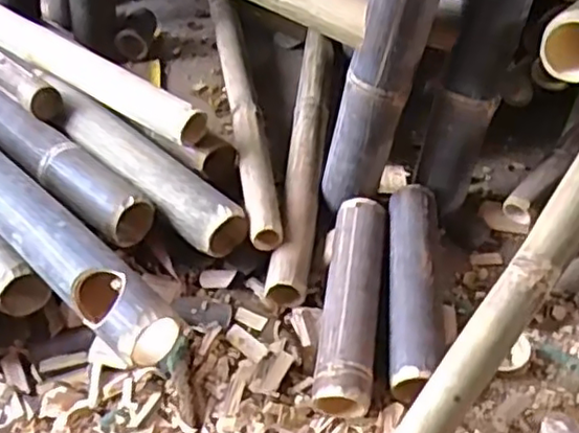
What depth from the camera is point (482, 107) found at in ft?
2.531

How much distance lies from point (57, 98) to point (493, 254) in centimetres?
60.1

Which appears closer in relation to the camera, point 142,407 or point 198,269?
point 142,407

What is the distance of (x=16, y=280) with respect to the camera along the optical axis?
744 mm

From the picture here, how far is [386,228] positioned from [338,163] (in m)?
0.097

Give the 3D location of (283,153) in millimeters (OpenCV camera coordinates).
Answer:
(-8, -87, 954)

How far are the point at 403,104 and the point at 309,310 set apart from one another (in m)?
0.253

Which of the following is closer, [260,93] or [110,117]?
[110,117]

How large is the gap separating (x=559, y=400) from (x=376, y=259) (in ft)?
0.793

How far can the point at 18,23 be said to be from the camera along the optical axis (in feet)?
3.392

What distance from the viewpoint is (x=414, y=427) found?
63.1 centimetres

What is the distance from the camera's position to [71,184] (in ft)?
2.684

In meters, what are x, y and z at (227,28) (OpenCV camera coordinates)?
(-0.095, -0.290, 1.078)

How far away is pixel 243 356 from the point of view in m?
0.751

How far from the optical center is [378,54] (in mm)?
728

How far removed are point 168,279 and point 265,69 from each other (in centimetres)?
42.2

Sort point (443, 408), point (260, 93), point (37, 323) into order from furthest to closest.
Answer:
point (260, 93)
point (37, 323)
point (443, 408)

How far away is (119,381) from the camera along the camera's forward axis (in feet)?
2.400

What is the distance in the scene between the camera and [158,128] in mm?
857

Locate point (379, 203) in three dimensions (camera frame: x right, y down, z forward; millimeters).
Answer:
(110, -16, 839)

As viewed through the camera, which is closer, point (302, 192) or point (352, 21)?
point (352, 21)

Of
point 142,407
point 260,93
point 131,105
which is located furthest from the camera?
point 260,93

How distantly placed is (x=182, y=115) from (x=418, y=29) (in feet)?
0.990
